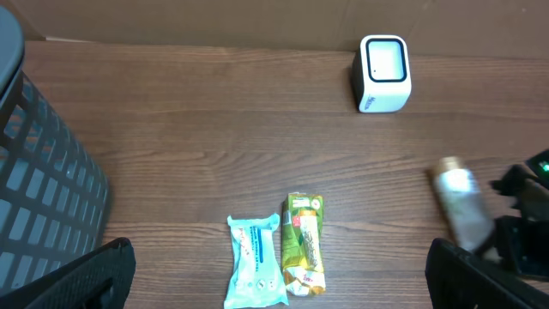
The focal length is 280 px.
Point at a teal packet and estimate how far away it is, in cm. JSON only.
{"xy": [256, 291], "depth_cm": 36.6}
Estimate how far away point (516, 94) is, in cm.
58.2
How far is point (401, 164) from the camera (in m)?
0.492
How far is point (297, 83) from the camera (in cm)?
55.5
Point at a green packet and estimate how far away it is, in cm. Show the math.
Position in the image: (304, 205)
Edges: (282, 244), (319, 244)
Size in the image = 319 - 282 = 37 px
Actual size ≈ 5.2 cm
Depth = focal length × actual size / size in the image = 280 × 5.2 / 37 = 39.4 cm
